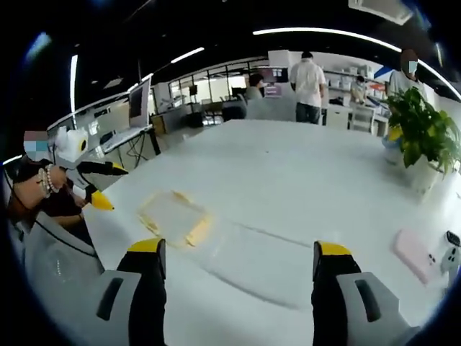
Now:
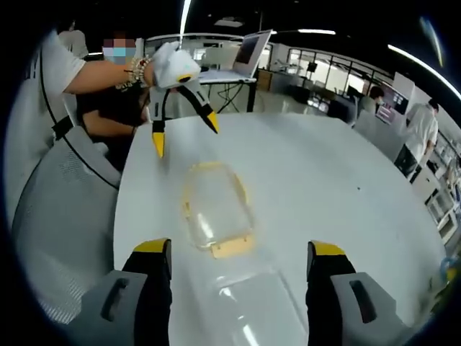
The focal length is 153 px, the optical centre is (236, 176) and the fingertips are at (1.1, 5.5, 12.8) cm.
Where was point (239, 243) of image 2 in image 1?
[202, 225]
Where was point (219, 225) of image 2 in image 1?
[182, 225]
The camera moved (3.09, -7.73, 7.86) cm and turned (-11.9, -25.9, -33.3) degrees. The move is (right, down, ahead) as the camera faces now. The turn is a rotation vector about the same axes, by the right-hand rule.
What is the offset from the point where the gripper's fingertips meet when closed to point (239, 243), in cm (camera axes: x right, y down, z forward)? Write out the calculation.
In image 1: (202, 225)
Lens distortion: small
Without the rotation = (202, 225) rotated by (11.9, 25.9, 33.3) degrees = (257, 186)
Shift in y = 186 - 243 = -57 px
Pixels from centre = 186 - 176 = 10 px
Depth = (focal length * move down - pixels from centre * move ahead) / shift = (153 * (-7.73) - 10 * 7.86) / (-57) = (-1182.69 - 78.6) / (-57) = -1261.29 / (-57) = 22.1 cm
Right of the camera ~ 0.4 cm
Down from the camera ~ 10.4 cm
From the fingertips = (right, down, depth) - fingertips = (0.4, 10.4, 22.1) - (1.1, 5.5, 12.8) = (-0.7, 4.9, 9.3) cm
Would the fingertips close on that exact spot? no
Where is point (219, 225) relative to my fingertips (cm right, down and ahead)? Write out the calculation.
In image 1: (182, 225)
Lens distortion: small
Without the rotation = (182, 225) rotated by (11.9, 25.9, 33.3) degrees = (243, 176)
Shift in y = 176 - 225 = -49 px
Pixels from centre = 176 - 176 = 0 px
Depth = (focal length * move down - pixels from centre * move ahead) / shift = (153 * (-7.73) - 0 * 7.86) / (-49) = (-1182.69 - 0) / (-49) = -1182.69 / (-49) = 24.1 cm
Right of the camera ~ -2.8 cm
Down from the camera ~ 8.1 cm
From the fingertips = (right, down, depth) - fingertips = (-2.8, 8.1, 24.1) - (1.1, 5.5, 12.8) = (-3.9, 2.6, 11.3) cm
Would the fingertips close on that exact spot? no
